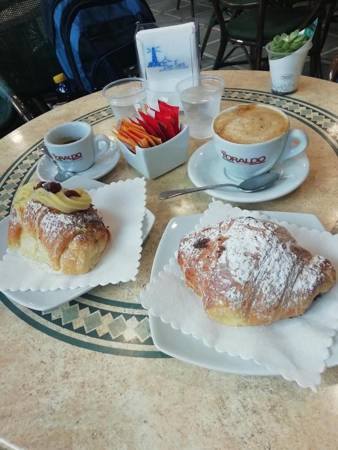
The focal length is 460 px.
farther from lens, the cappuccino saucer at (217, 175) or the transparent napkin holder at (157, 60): The transparent napkin holder.
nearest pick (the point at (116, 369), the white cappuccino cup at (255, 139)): The point at (116, 369).
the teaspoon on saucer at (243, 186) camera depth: 53.5 cm.
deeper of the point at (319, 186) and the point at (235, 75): The point at (235, 75).
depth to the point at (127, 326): 44.5 cm.
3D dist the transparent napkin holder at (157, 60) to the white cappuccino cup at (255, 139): 25.0 cm.
